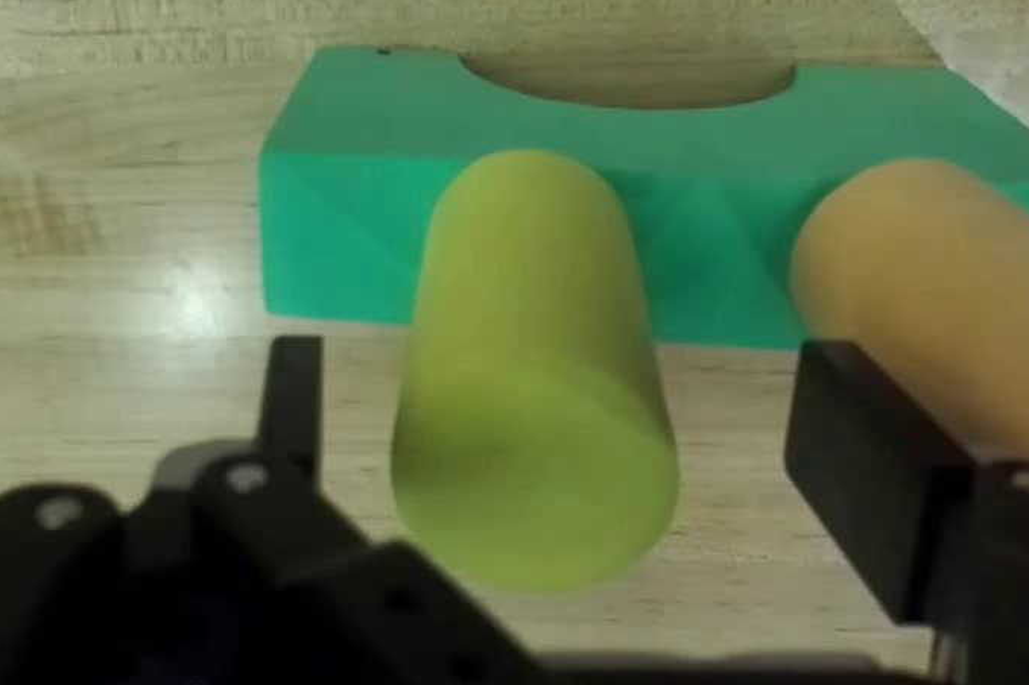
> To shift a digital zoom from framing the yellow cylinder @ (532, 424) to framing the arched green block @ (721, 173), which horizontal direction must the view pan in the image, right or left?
right
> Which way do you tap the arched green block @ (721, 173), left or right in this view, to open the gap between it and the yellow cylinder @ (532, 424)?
right
